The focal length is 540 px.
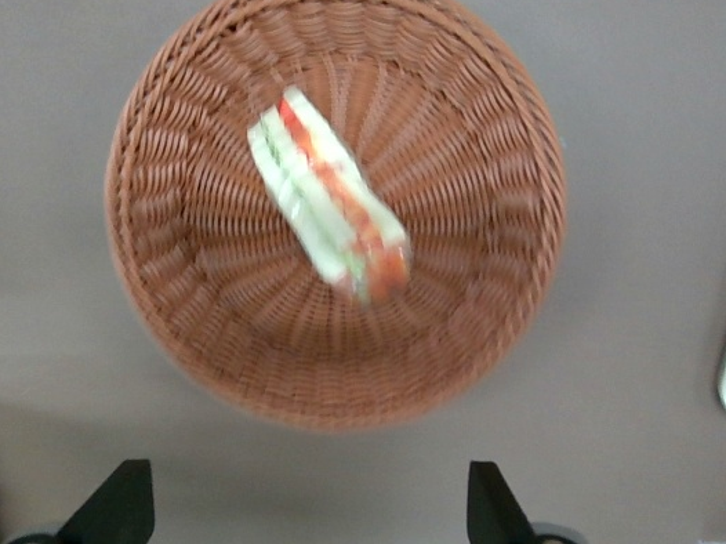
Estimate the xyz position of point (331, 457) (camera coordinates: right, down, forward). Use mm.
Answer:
(-27, 160, 453)

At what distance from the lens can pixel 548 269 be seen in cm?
35.4

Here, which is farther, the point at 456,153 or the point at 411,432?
the point at 411,432

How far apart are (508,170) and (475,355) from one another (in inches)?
5.05

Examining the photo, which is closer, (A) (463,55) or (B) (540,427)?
(A) (463,55)

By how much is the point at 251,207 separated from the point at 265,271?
1.84 inches

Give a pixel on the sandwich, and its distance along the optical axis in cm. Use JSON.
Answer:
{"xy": [330, 195], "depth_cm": 29.0}

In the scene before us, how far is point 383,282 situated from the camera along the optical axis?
0.274 metres

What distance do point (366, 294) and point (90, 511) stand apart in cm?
17.9

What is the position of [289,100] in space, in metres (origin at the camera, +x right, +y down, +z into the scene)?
(-0.047, -0.109, 0.344)

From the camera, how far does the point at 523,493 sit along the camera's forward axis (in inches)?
18.28

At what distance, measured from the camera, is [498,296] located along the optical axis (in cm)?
37.8

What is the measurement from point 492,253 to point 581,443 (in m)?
0.196

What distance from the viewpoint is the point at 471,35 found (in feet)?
1.037

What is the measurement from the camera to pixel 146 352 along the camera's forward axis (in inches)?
16.72

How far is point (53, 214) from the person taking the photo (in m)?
0.395

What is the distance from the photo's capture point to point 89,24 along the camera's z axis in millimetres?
361

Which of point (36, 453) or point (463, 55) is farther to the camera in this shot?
point (36, 453)
